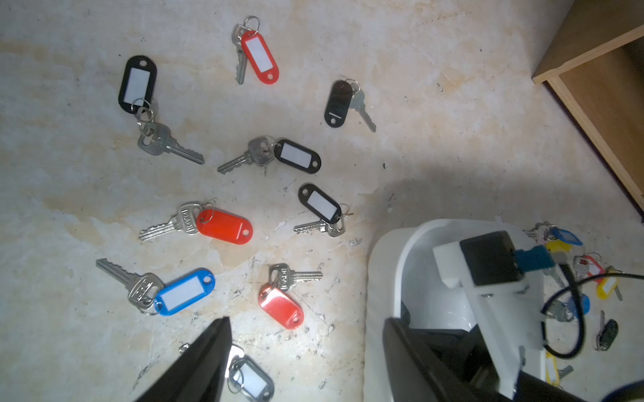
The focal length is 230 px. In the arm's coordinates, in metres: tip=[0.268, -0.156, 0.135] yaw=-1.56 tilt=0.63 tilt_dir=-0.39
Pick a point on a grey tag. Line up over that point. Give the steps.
Grey tag: pixel (250, 381)
Going straight down, the gripper lands at: (279, 272)
Gap right in the image ≈ -0.023 m
Gap up in the image ≈ -0.088 m
Image right, in the arm's axes = (cos(yaw), sin(yaw)) = (cos(-1.56), sin(-1.56)) = (0.011, -1.000)
Image up, in the arm's axes = (-sin(yaw), cos(yaw)) = (1.000, 0.011)
Move = gap right × image right + gap up × image up = -0.023 × (0.011, -1.000) + (-0.088) × (1.000, 0.011) = (-0.088, 0.022) m
New position = tip + move = (0.268, -0.156) + (-0.088, 0.022) = (0.180, -0.134) m
Distance to move = √((-0.088)² + 0.022²) = 0.091 m
Lined up before the move (within 0.02 m)? 0.091 ≥ 0.02, so no
